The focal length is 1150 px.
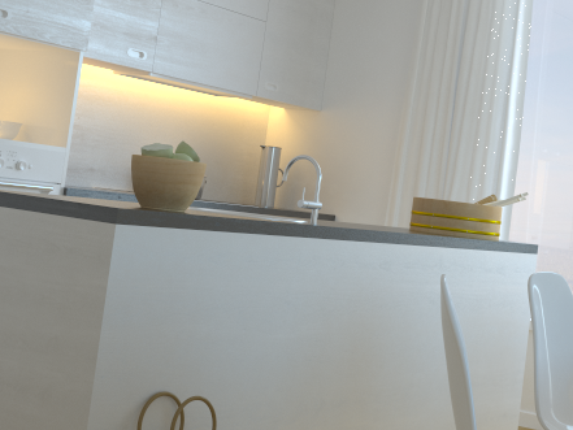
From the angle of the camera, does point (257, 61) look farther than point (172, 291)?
Yes

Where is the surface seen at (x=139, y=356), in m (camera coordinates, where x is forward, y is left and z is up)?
(3.03, 0.37, -0.36)

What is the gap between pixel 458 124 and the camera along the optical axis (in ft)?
20.1

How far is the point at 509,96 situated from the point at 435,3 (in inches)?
29.2

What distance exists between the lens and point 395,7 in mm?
6550

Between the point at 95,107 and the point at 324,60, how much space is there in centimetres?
148

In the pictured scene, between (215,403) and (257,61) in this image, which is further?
(257,61)

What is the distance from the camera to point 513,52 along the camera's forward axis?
598 cm

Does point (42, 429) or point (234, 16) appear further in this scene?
point (234, 16)

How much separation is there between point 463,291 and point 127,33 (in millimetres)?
2217

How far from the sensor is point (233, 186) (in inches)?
271

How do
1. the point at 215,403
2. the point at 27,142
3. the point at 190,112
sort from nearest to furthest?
1. the point at 215,403
2. the point at 27,142
3. the point at 190,112

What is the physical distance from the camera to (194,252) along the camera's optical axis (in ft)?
10.3

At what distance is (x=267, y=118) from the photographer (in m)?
7.06

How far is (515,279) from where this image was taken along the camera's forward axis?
4662mm

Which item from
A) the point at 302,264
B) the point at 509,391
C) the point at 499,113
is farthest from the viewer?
the point at 499,113

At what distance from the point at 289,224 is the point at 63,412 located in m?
0.86

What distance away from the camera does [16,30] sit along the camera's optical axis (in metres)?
4.83

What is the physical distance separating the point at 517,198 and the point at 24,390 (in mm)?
2330

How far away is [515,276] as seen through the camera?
4659 mm

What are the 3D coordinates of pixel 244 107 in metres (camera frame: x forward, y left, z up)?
(6.89, 0.25, 0.64)

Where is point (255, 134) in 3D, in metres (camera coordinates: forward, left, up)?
(6.99, 0.19, 0.49)

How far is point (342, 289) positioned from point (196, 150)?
3.05 m
